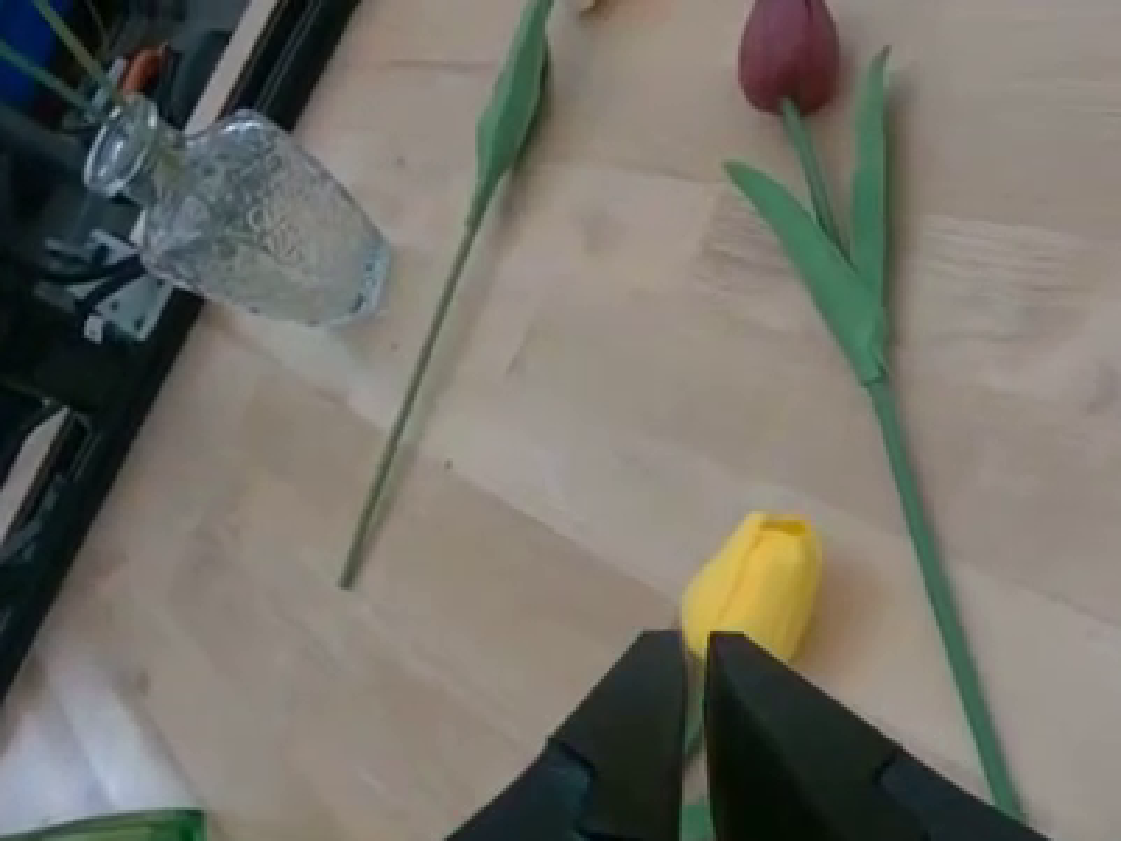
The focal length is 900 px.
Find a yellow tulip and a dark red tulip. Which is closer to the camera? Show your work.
Yellow tulip: at (750, 596), depth: about 23.2 cm
Dark red tulip: at (798, 65), depth: about 29.6 cm
Compare the depths: 23.2 < 29.6
Answer: yellow tulip
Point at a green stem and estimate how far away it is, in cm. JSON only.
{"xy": [940, 596], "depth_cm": 23.4}
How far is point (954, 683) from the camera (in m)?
0.228
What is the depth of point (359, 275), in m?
0.439
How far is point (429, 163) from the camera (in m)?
0.462
